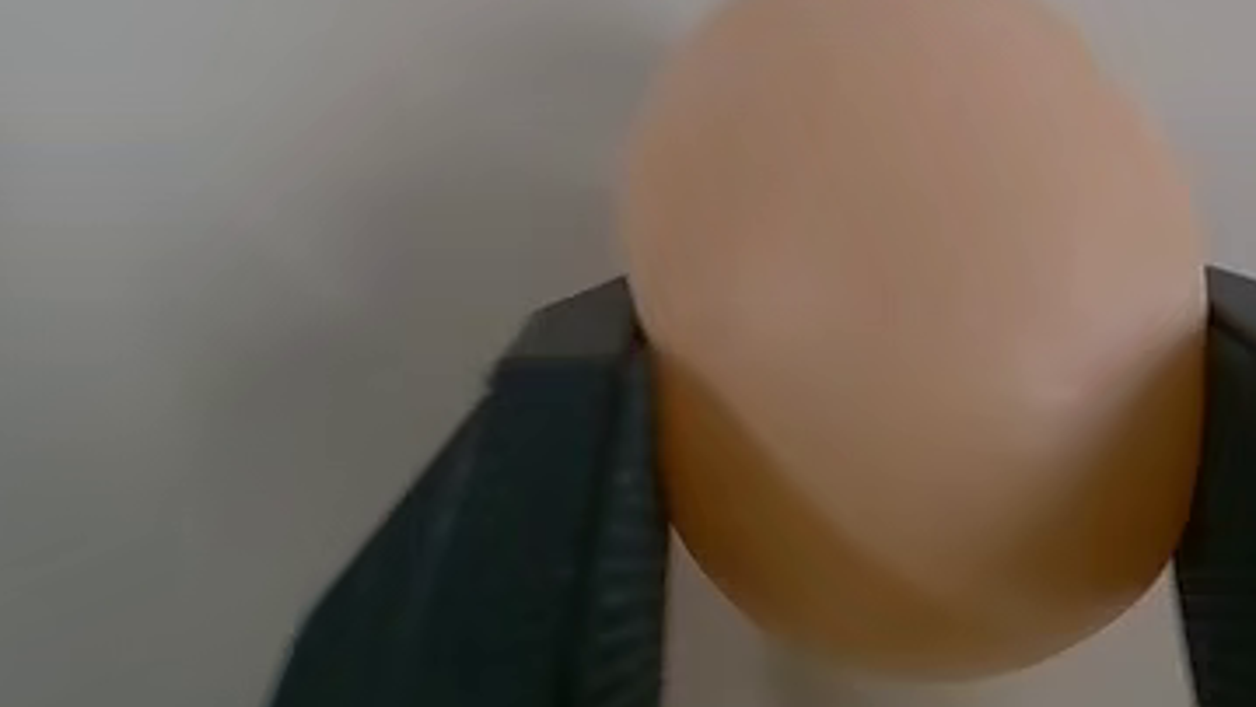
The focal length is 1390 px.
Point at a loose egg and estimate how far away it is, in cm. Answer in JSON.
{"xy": [918, 299], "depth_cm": 7.9}
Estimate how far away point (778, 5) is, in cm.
9.1
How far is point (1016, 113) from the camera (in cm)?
8.3
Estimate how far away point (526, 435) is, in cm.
7.1
